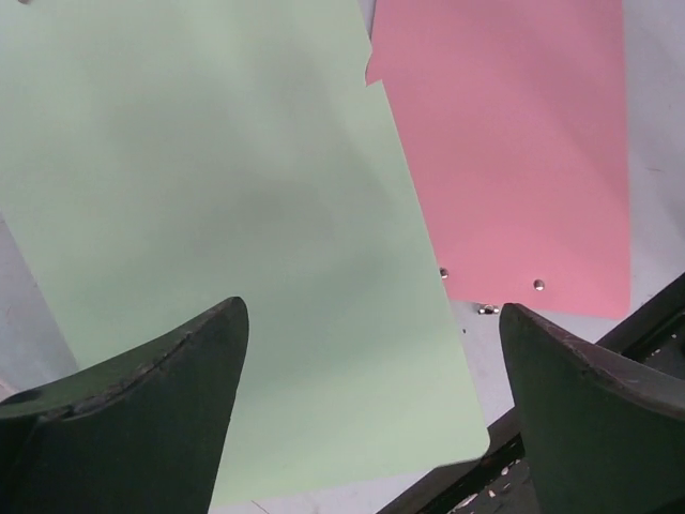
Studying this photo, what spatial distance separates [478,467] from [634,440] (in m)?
0.277

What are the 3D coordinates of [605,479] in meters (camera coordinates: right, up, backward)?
(0.047, -0.040, -0.078)

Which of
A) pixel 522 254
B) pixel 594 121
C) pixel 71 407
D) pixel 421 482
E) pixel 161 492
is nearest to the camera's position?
pixel 71 407

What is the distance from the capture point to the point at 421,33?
1.235 feet

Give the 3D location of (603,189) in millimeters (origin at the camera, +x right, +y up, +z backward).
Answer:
(207, 54, -350)

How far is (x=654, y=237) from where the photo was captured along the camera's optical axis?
0.348 m

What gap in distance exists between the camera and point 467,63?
0.371 metres

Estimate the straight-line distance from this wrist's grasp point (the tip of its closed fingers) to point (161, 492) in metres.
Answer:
0.077

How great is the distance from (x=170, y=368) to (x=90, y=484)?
2.9 cm

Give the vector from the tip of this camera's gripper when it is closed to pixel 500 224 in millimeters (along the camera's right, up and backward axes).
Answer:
(110, 43, -192)

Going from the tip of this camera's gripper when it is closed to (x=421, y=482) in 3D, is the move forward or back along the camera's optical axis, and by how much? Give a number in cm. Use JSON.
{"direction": "forward", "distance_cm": 16.3}

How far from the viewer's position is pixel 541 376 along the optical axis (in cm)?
10.9

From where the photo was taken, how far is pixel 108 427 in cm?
7.7

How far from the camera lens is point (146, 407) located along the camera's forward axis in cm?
8.9

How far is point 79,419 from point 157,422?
25 millimetres

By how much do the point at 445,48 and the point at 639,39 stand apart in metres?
0.178

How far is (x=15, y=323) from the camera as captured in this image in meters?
0.326

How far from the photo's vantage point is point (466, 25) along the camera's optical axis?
37.9cm

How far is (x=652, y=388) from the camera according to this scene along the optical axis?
7.5 centimetres

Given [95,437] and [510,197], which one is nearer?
[95,437]

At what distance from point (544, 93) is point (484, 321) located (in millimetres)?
196

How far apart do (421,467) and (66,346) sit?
25.3 centimetres

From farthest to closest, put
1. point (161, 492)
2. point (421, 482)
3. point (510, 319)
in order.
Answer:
point (421, 482), point (510, 319), point (161, 492)

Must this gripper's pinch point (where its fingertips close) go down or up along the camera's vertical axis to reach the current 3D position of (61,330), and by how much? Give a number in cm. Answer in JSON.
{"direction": "down", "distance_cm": 3.1}

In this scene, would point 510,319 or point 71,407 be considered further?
point 510,319

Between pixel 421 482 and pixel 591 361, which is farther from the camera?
pixel 421 482

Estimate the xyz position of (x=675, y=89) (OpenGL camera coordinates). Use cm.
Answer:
(28.9, 14.5, -37.6)
